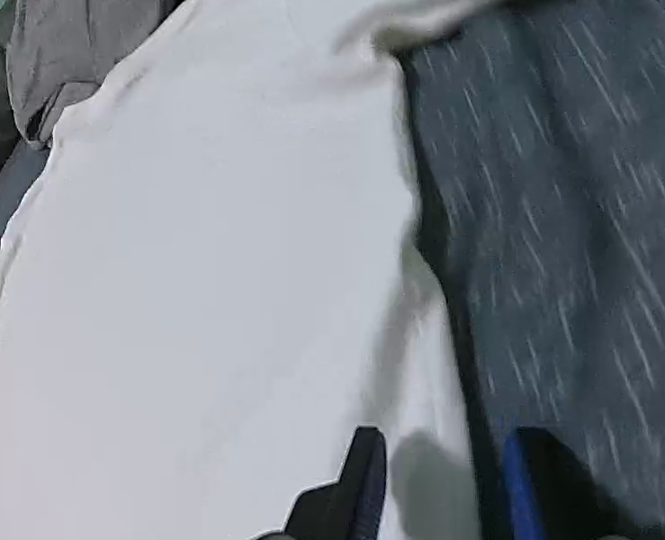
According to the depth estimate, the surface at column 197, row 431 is 0.187 m from the camera.
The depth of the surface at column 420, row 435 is 0.127 m.
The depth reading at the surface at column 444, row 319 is 0.138 m.
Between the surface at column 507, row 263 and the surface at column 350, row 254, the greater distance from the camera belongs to the surface at column 350, row 254.
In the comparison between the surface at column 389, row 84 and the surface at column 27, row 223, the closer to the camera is the surface at column 389, row 84.
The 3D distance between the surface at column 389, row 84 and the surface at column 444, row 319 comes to 0.096 m.
